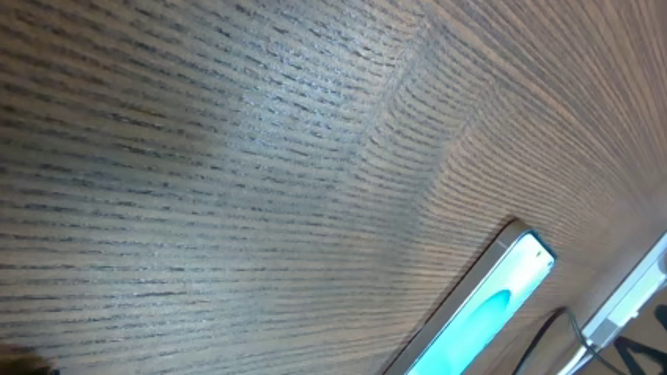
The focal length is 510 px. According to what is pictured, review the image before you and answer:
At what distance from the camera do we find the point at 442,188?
0.153 meters

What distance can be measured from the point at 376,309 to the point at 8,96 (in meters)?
0.132

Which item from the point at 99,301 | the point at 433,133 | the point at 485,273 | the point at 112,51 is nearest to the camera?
the point at 112,51

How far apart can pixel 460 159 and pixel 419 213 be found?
0.019m

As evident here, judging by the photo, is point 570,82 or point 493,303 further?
point 493,303

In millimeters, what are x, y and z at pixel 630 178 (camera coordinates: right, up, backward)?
(169, 4, -298)

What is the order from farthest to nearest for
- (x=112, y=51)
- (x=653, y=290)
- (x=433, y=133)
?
(x=653, y=290)
(x=433, y=133)
(x=112, y=51)

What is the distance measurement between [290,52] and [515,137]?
10.2cm

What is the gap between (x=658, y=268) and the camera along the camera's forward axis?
523 millimetres

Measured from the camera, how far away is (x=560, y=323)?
16.88 inches

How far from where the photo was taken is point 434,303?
0.667 ft

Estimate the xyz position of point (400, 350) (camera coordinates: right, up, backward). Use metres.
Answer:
(0.028, -0.068, -0.209)

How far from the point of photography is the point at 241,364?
13.4 cm

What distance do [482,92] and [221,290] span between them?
0.085 meters

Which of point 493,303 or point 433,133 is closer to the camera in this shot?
point 433,133

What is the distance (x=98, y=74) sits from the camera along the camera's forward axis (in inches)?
2.74

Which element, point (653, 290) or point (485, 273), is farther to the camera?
point (653, 290)

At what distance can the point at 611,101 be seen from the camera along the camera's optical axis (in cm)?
20.7

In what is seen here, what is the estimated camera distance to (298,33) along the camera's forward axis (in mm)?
89

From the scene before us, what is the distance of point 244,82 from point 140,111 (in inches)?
0.72

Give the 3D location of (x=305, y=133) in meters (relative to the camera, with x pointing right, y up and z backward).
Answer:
(-0.006, 0.011, -0.103)

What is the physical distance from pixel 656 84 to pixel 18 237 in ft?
0.831

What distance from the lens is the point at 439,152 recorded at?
0.141 meters
